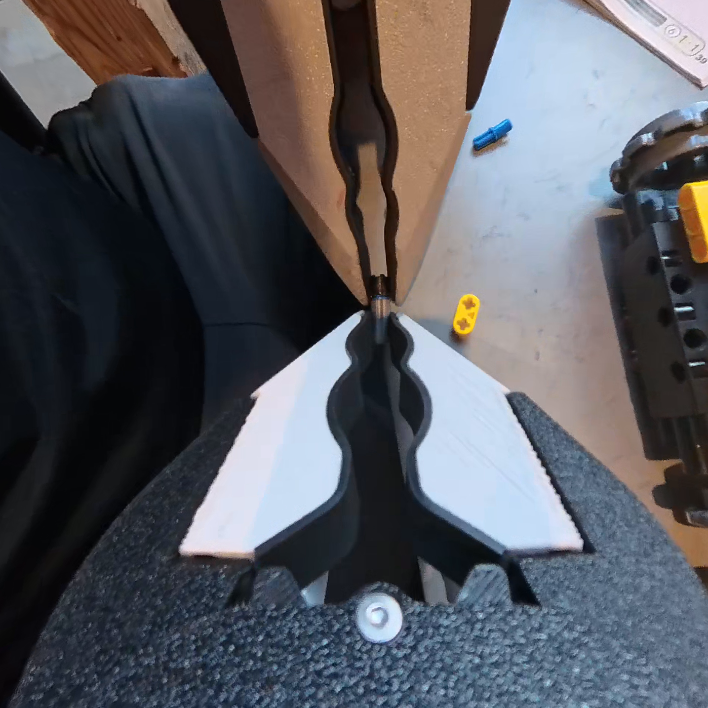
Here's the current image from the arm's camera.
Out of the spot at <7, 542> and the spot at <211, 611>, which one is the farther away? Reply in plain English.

I'd go with the spot at <7, 542>.

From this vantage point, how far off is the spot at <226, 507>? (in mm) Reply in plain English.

About 71 mm from the camera.

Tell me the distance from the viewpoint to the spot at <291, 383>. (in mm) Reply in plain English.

Its depth is about 101 mm.

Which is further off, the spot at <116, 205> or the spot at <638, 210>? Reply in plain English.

That would be the spot at <116, 205>.

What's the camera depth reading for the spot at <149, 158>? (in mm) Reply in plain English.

I'd estimate 324 mm.

